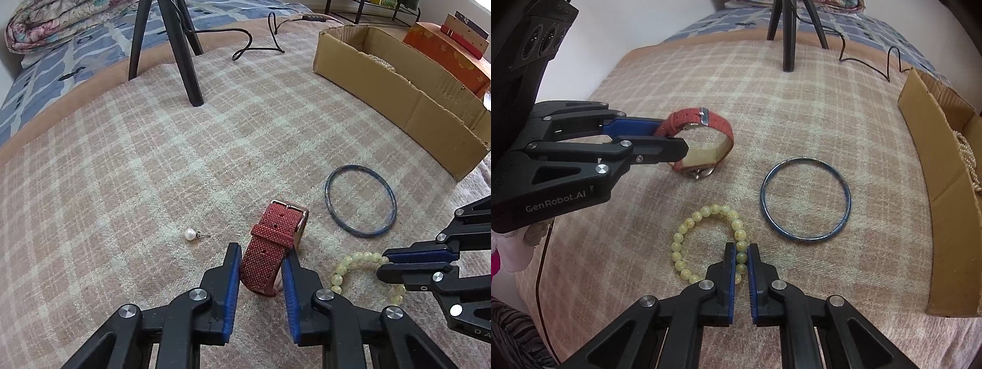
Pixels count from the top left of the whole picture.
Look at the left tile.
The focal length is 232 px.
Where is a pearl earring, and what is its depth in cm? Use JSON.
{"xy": [191, 234], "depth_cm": 15.9}
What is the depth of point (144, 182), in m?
0.183
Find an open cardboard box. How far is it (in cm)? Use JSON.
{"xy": [401, 79], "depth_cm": 19.4}
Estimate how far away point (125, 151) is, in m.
0.200
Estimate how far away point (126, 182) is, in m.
0.182
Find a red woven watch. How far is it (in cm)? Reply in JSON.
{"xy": [272, 240], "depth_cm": 10.8}
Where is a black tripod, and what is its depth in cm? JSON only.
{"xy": [169, 23], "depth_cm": 18.8}
